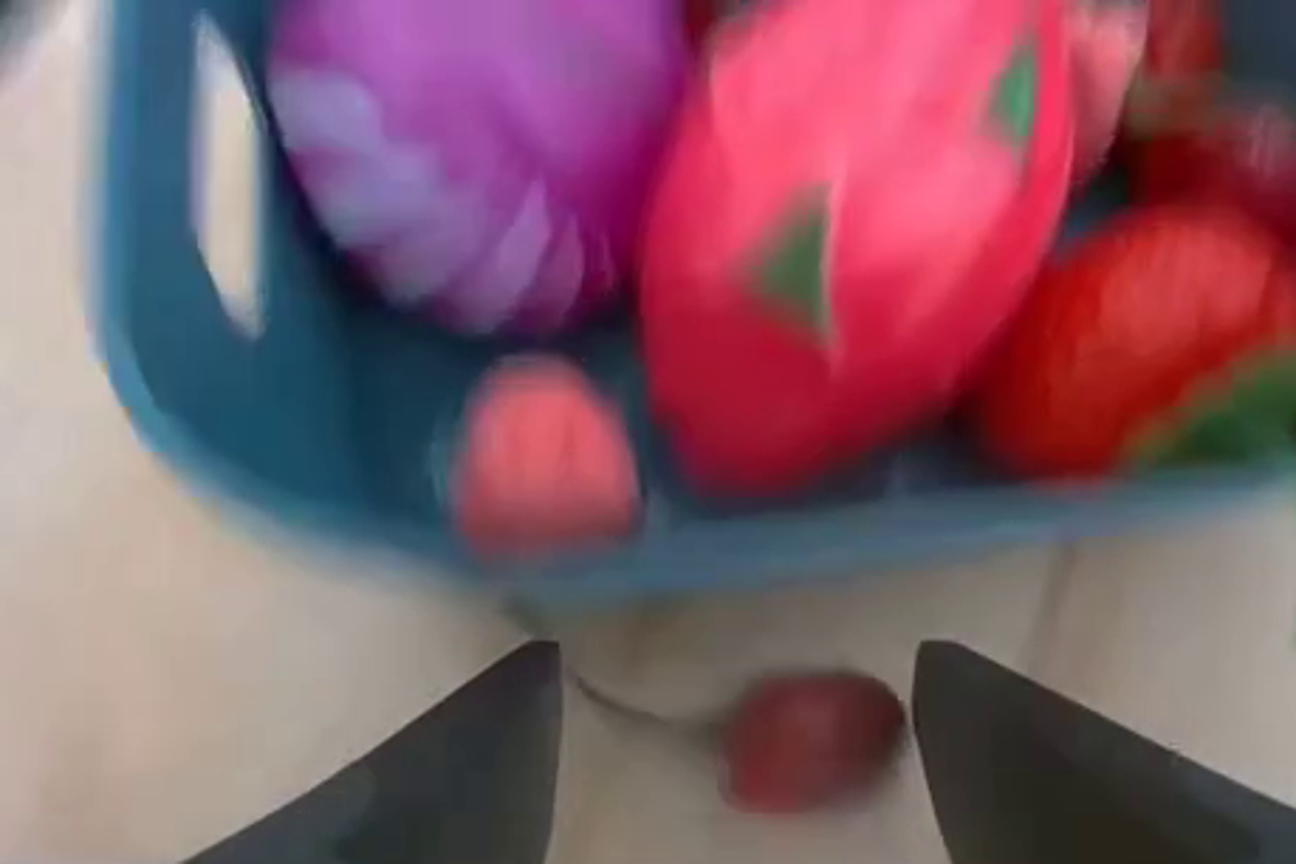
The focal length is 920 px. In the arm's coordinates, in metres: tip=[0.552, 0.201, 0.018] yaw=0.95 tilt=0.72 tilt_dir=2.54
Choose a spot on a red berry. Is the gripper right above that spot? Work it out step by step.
Red berry: pixel (814, 735)
Going straight down, the gripper lands at: (750, 679)
Gap right in the picture: about 0.007 m
Gap up in the picture: about -0.007 m
Picture right, in the arm's axes = (cos(yaw), sin(yaw)) = (cos(0.95), sin(0.95)) = (0.582, 0.813)
Picture up, in the arm's axes = (-sin(yaw), cos(yaw)) = (-0.813, 0.582)
Move = gap right * picture right + gap up * picture up = 0.007 * (0.582, 0.813) + (-0.007) * (-0.813, 0.582) = (0.010, 0.002) m
Target = tip + move = (0.552, 0.201) + (0.010, 0.002) = (0.562, 0.203) m
Distance to move = sqrt(0.010^2 + 0.002^2) = 0.010 m
Lined up (within 0.02 m)? 0.010 < 0.02, so yes
